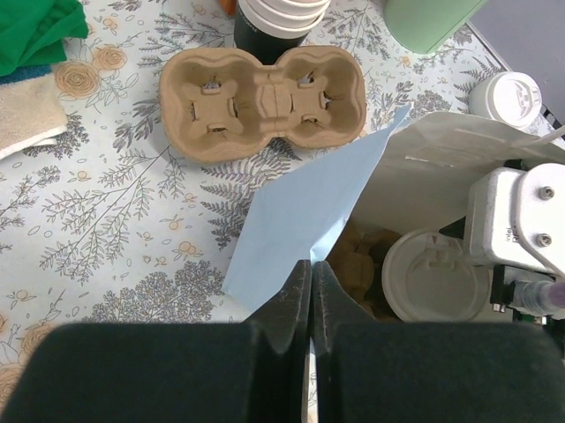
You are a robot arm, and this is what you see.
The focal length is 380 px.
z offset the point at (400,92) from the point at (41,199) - 14 centimetres
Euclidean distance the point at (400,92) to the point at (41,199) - 44 centimetres
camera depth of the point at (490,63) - 58 centimetres
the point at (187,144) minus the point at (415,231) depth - 6 centimetres
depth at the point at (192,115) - 40 centimetres
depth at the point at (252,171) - 43 centimetres
